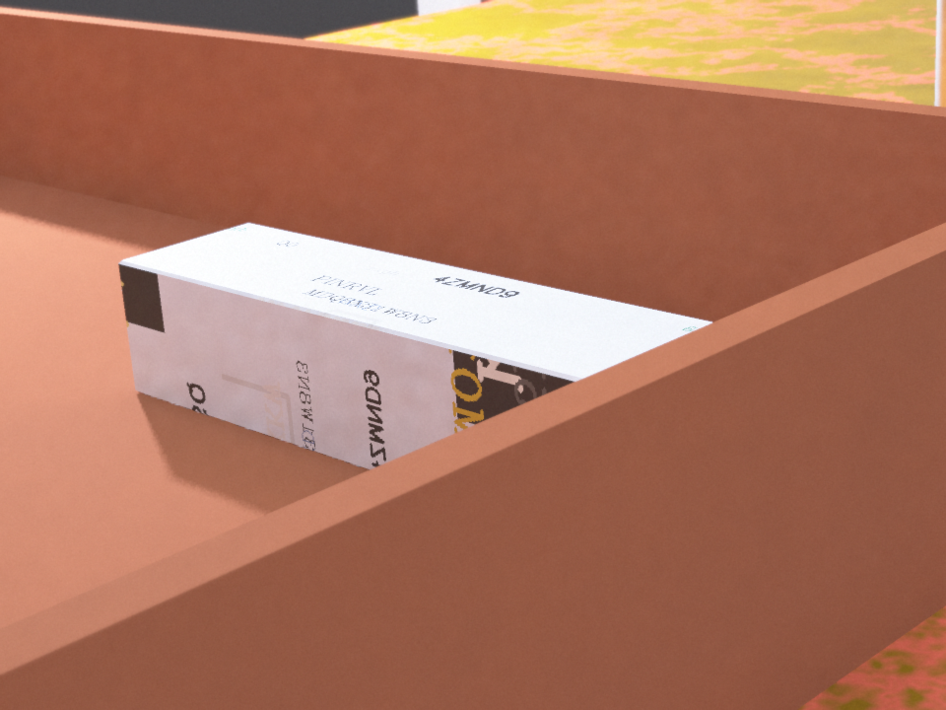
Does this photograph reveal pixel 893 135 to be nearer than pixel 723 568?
No

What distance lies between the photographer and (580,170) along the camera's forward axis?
0.525 meters

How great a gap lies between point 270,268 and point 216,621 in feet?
0.835

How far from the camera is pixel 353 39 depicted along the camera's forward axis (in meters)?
1.088

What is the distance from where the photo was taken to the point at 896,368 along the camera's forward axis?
0.321m

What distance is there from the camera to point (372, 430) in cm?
42.4

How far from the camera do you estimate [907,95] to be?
825 mm

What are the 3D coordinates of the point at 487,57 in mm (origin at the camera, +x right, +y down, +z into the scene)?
(8, -168, 996)

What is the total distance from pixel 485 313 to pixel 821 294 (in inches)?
4.91

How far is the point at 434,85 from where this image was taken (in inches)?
22.03

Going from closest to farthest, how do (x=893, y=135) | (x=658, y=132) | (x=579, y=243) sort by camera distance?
1. (x=893, y=135)
2. (x=658, y=132)
3. (x=579, y=243)

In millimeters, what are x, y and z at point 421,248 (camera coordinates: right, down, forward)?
(-17, -35, 586)

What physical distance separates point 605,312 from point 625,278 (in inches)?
4.50

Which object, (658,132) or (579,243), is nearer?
(658,132)

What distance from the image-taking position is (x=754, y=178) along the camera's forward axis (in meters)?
0.480

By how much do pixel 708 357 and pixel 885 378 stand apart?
5.5 centimetres

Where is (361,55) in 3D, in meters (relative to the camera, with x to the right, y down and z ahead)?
(-0.037, -0.099, 0.580)

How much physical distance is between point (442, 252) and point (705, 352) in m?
0.303

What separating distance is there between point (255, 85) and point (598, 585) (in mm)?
390

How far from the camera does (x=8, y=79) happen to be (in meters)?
0.745

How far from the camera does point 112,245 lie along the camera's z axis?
648 mm

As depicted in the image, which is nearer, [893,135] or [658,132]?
[893,135]

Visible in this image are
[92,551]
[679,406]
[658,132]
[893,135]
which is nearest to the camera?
[679,406]
